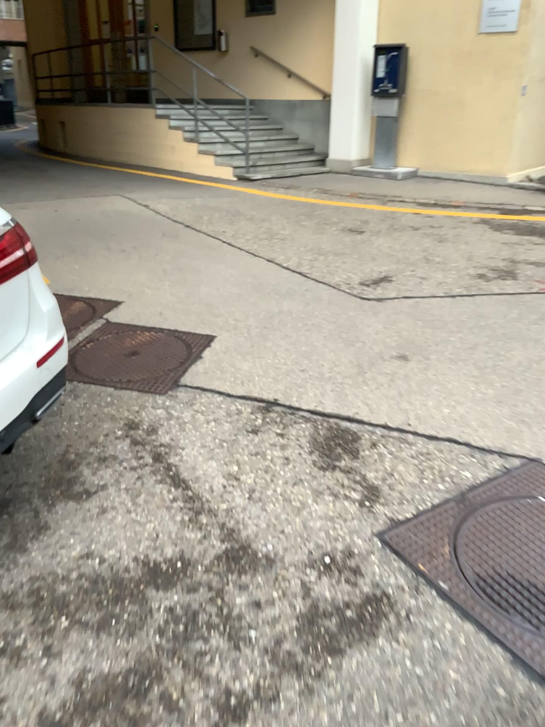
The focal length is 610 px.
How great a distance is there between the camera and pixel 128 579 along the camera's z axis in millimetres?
1819

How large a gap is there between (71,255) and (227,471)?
3.06 meters

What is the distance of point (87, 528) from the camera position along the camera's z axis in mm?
2027

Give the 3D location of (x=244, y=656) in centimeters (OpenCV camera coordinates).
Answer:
(-7, 79, 158)

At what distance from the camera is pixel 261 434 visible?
2.57 m

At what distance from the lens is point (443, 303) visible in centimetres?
407

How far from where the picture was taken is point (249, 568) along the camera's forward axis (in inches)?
73.5

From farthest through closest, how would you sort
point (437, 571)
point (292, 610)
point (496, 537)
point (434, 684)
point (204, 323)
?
point (204, 323)
point (496, 537)
point (437, 571)
point (292, 610)
point (434, 684)

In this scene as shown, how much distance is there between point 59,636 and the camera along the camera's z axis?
1.63 meters

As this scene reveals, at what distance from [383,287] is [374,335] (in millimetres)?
913

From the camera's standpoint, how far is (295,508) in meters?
2.13

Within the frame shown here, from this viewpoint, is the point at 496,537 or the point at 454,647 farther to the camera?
the point at 496,537

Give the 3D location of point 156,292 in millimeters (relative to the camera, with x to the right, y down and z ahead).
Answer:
(-783, -428, 4113)

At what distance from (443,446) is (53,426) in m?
1.65

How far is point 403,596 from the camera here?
1774 mm

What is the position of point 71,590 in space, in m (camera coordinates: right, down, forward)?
(-0.59, 0.69, 1.77)

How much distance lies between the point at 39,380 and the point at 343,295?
102 inches

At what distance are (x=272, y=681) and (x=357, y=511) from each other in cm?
73

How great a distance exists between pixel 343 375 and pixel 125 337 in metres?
1.26

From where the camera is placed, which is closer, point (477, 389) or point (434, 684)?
point (434, 684)

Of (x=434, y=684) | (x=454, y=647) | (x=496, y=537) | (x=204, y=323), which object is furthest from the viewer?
(x=204, y=323)

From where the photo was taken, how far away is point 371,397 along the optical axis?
9.36 feet

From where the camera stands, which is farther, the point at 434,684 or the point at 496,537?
the point at 496,537
